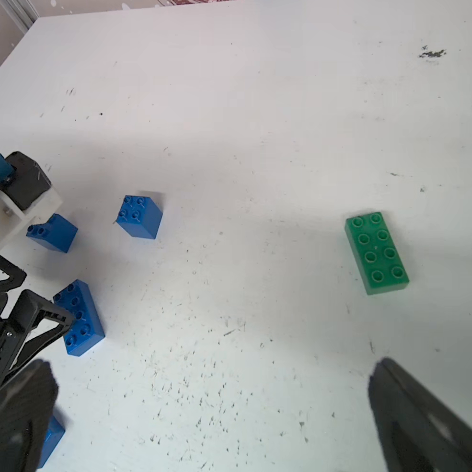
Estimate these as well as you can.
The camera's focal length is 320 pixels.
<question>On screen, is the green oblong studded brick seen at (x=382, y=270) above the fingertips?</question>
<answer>Yes.</answer>
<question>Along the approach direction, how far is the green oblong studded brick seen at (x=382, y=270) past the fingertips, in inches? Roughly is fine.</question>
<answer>That'd be 6 in.</answer>
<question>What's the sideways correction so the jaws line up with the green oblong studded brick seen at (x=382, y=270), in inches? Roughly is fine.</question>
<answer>My estimate is 6 in to the right.</answer>
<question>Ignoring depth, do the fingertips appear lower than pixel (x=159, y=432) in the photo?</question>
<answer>No.</answer>
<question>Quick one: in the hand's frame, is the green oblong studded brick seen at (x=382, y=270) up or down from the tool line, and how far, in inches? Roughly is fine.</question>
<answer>It's 4 in down.</answer>
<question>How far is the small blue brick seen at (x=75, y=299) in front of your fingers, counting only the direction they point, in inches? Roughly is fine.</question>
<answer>7 in in the pointing direction.</answer>
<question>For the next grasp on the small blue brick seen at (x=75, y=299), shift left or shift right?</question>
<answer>The small blue brick seen at (x=75, y=299)? left.</answer>
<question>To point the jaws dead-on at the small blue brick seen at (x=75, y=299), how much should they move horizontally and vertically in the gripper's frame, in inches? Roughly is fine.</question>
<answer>The gripper should go 6 in to the left and 6 in down.</answer>
